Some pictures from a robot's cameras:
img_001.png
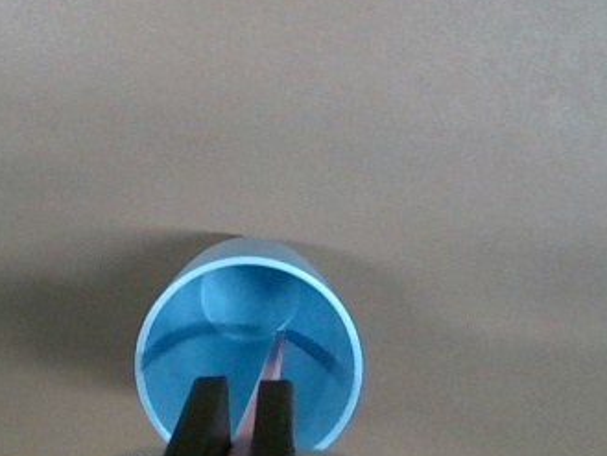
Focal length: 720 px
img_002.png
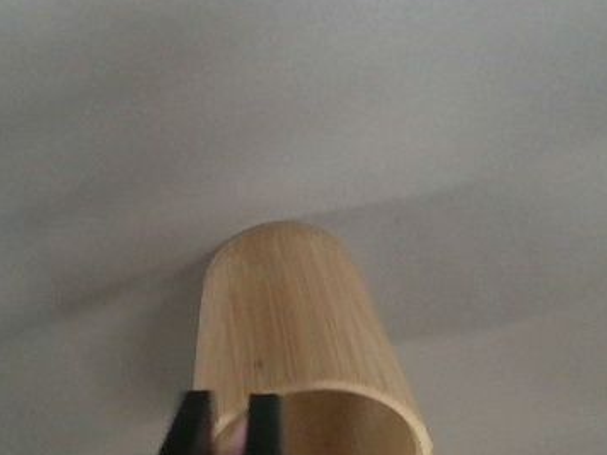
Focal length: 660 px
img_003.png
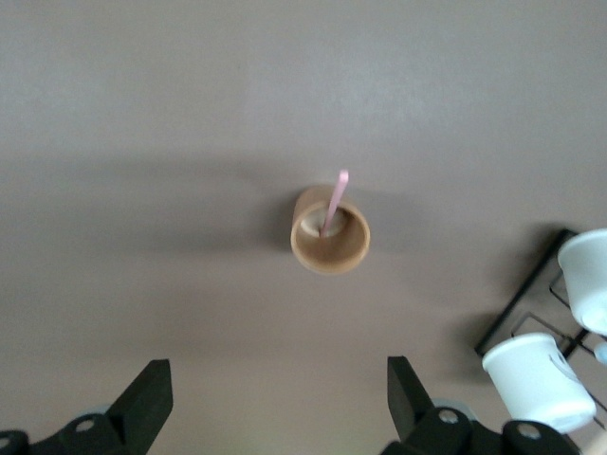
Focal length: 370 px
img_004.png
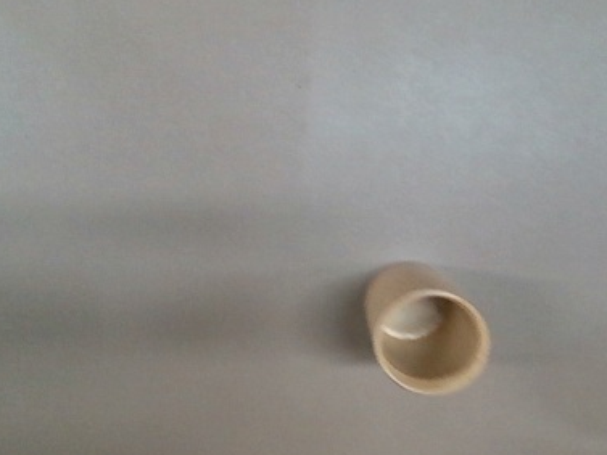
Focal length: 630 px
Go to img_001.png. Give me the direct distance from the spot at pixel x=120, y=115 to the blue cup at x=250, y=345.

0.121 meters.

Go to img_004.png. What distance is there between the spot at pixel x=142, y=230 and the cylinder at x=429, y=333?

0.272 meters.

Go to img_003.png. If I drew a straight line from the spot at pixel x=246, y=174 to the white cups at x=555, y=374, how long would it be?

0.436 meters.

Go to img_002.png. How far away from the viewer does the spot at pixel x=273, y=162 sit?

0.303 meters.

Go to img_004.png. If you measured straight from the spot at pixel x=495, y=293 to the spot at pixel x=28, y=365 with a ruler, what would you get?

0.444 meters.

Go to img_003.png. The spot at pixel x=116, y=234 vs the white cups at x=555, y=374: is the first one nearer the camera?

No.

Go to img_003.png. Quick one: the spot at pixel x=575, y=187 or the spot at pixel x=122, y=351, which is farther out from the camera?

The spot at pixel x=122, y=351.

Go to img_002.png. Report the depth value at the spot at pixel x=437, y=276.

0.339 meters.

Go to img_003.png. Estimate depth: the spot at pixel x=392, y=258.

0.516 meters.

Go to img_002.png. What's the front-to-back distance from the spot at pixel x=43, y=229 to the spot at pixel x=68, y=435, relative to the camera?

0.051 meters.

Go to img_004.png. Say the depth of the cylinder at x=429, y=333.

0.532 meters.

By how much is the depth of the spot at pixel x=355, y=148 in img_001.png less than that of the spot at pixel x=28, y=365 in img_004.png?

0.254 meters.

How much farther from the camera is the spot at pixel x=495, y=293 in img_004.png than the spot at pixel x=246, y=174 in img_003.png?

0.086 meters.

